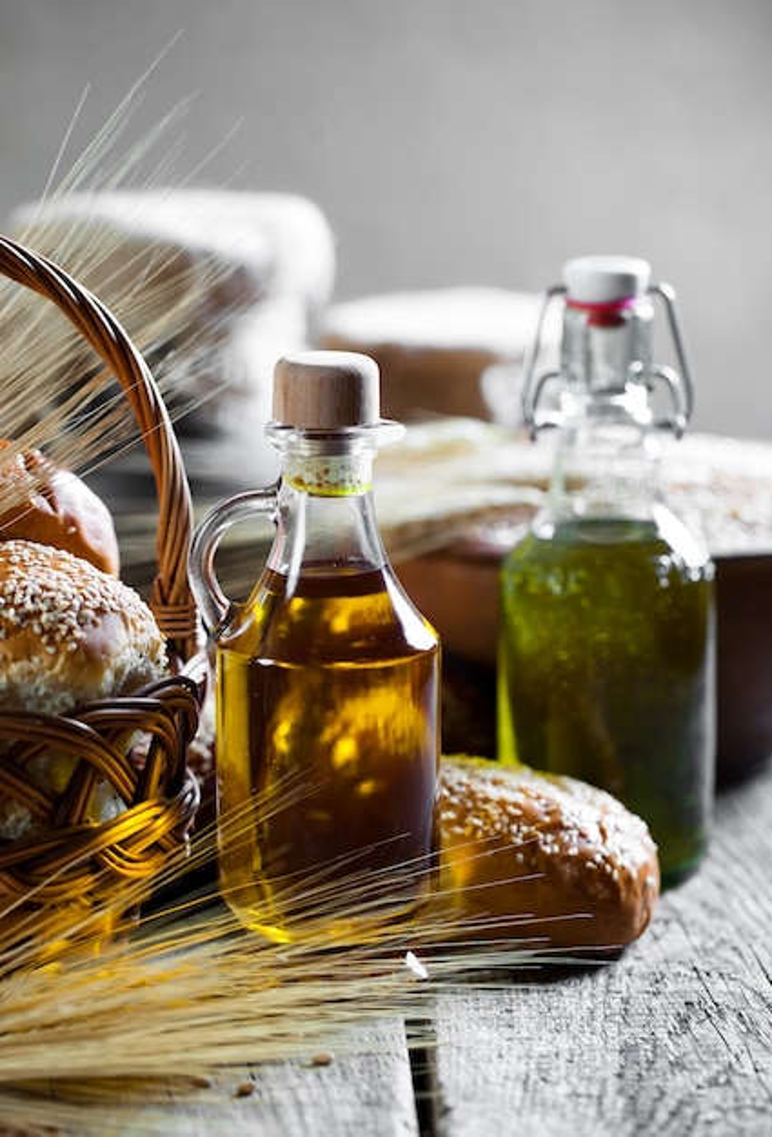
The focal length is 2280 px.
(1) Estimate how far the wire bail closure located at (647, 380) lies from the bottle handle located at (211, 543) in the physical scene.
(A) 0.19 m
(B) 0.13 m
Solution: (A) 0.19 m
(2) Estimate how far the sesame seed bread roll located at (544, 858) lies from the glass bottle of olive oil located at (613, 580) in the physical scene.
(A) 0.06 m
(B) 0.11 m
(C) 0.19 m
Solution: (B) 0.11 m
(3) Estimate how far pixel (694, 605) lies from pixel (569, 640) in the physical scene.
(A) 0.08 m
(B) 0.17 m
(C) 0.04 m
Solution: (C) 0.04 m
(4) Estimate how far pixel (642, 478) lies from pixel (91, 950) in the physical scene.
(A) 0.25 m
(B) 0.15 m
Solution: (A) 0.25 m
